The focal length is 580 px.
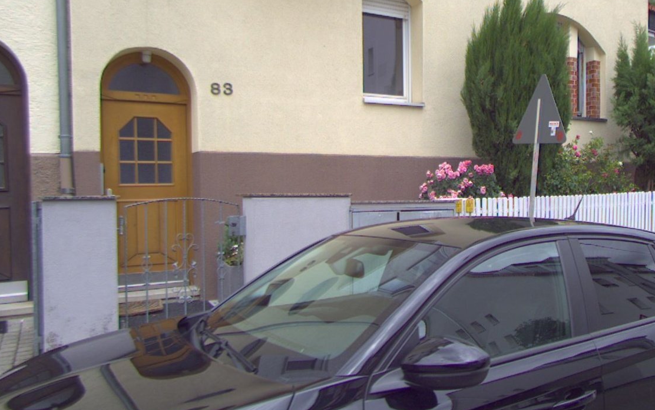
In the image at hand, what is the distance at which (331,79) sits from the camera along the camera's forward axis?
7.73 metres

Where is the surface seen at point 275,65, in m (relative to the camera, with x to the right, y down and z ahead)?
(-0.63, -1.68, 7.37)

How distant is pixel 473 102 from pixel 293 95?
2.45 meters

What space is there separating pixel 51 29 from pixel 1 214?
6.37 feet

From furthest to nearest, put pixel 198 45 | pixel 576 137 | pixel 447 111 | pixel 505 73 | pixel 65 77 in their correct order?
pixel 576 137, pixel 447 111, pixel 505 73, pixel 198 45, pixel 65 77

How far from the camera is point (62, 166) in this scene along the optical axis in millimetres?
6464

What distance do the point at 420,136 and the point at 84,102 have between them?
432 cm

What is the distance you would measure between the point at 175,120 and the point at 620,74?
6990 mm

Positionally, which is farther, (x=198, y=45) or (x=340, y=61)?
(x=340, y=61)

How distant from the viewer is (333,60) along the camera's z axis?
7733 mm

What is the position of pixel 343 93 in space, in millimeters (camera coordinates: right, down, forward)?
(237, -1430, 7798)

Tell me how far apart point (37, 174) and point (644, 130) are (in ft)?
27.7

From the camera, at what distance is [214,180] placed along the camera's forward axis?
278 inches

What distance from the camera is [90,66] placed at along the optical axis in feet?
21.5

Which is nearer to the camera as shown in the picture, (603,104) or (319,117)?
(319,117)

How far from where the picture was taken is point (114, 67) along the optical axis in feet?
23.1

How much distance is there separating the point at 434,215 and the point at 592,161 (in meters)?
4.34

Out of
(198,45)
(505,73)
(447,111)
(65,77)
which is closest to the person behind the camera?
(65,77)

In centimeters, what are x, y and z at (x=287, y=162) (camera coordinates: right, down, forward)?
(-48, -51, 744)

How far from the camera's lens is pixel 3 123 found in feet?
21.6

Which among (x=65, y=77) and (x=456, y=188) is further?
(x=456, y=188)

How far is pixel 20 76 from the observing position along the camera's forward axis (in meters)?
6.49

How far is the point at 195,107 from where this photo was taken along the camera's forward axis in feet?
23.2
